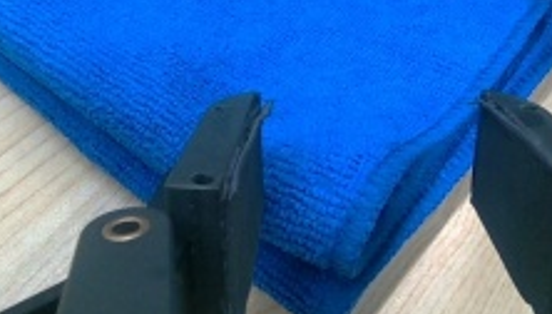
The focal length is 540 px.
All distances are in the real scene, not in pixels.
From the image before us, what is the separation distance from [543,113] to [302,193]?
0.047 metres

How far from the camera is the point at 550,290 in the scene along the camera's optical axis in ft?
0.241

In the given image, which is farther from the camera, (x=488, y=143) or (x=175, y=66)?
(x=175, y=66)

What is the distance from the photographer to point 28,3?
0.483ft

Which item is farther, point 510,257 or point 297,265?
point 297,265

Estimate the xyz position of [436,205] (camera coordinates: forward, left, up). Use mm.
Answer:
(132, -40, -12)

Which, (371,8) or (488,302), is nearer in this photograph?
(488,302)

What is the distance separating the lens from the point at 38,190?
0.144 meters

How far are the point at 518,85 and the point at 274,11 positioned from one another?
7.6 centimetres

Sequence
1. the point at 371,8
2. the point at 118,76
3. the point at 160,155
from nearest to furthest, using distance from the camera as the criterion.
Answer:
the point at 160,155, the point at 118,76, the point at 371,8

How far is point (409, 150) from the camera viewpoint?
0.125 m

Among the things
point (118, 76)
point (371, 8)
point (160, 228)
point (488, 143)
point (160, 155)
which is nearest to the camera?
point (160, 228)

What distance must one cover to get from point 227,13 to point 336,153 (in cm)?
5.9

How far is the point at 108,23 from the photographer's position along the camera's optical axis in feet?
0.481

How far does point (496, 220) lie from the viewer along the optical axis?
0.298 feet

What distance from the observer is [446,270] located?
136mm

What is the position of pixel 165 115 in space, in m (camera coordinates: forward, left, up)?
(0.131, 0.026, 0.010)

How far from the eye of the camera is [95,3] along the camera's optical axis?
0.492 feet

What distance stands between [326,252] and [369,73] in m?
0.056

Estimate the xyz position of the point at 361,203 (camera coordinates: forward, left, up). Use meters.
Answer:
(0.115, -0.018, -0.010)

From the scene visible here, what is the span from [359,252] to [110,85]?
7.2 centimetres

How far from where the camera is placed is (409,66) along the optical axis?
0.149 m

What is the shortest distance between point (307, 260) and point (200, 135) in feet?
0.129
